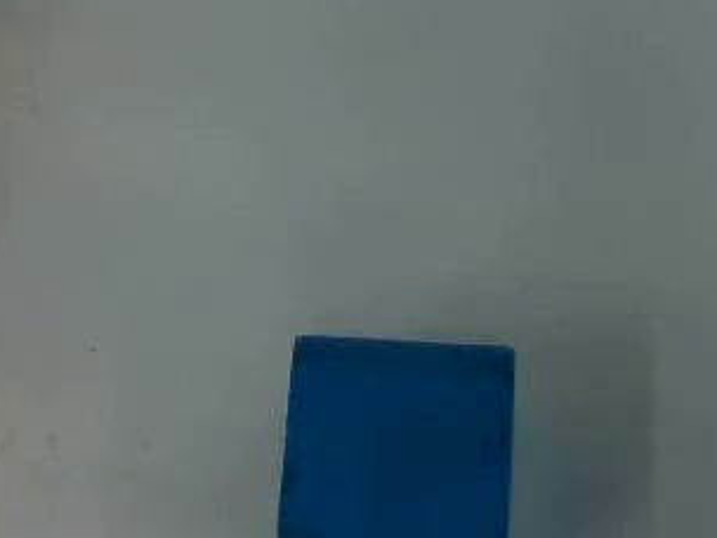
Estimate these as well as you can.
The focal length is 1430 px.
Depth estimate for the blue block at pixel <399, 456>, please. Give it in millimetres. 310
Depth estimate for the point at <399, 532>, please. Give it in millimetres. 305
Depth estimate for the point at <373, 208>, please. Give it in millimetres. 387
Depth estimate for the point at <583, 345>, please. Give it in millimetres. 367
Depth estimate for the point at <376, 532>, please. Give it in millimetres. 306
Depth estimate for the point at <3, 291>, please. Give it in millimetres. 389
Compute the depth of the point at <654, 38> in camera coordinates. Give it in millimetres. 395
